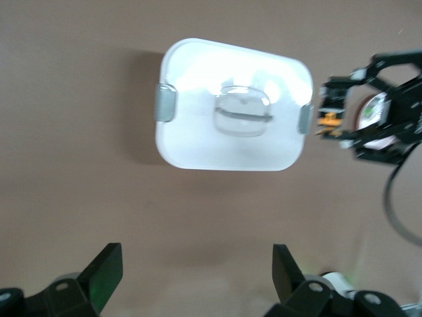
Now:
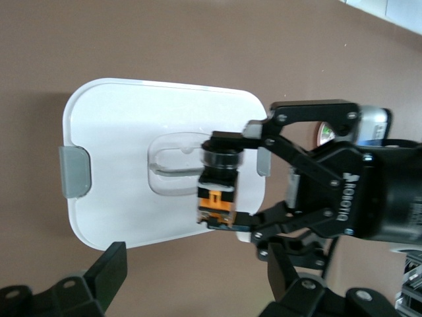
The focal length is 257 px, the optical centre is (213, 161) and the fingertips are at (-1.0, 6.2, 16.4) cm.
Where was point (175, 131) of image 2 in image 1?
[238, 85]
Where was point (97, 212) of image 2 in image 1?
[176, 135]
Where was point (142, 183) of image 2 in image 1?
[209, 121]
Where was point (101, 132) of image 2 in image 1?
[187, 77]
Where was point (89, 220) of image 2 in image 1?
[170, 140]
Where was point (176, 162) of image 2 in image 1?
[235, 109]
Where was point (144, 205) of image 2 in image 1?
[208, 137]
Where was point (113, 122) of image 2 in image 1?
[195, 71]
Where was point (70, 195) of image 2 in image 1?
[160, 119]
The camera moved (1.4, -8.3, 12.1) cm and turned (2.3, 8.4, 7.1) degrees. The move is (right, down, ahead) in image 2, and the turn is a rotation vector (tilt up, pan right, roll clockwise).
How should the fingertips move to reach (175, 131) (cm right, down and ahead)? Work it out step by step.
In image 1: (238, 85)
Lens distortion: small
With the camera's turn undone = (238, 85) rotated by (-2.3, -8.4, -7.1) degrees = (191, 96)
Disparity in y = 96 - 131 = -35 px
Pixels from centre = 96 - 161 = -65 px
Depth = (focal length * move down - pixels from centre * move ahead) / disparity = (257 * (-8.3) - (-65) * 12.1) / (-35) = (-2133.1 - (-786.5)) / (-35) = -1346.6 / (-35) = 38.5 cm
Right of the camera = (x - centre x) * depth / focal length = (175 - 213) * 38.5 / 257 = -5.7 cm
Down from the camera = (y - centre y) * depth / focal length = (131 - 161) * 38.5 / 257 = -4.5 cm
From the fingertips = (right, down, depth) - fingertips = (-5.7, -4.5, 38.5) - (-1.0, 6.2, 16.4) = (-4.7, -10.7, 22.1) cm
Is that point where the fingertips would close? no
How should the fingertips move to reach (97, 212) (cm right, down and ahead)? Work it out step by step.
In image 1: (176, 135)
Lens distortion: small
With the camera's turn undone = (176, 135) rotated by (-2.3, -8.4, -7.1) degrees = (134, 152)
Disparity in y = 152 - 212 = -60 px
Pixels from centre = 152 - 161 = -9 px
Depth = (focal length * move down - pixels from centre * move ahead) / disparity = (257 * (-8.3) - (-9) * 12.1) / (-60) = (-2133.1 - (-108.9)) / (-60) = -2024.2 / (-60) = 33.7 cm
Right of the camera = (x - centre x) * depth / focal length = (97 - 213) * 33.7 / 257 = -15.2 cm
Down from the camera = (y - centre y) * depth / focal length = (212 - 161) * 33.7 / 257 = 6.7 cm
From the fingertips = (right, down, depth) - fingertips = (-15.2, 6.7, 33.7) - (-1.0, 6.2, 16.4) = (-14.2, 0.5, 17.3) cm
Is that point where the fingertips would close? no
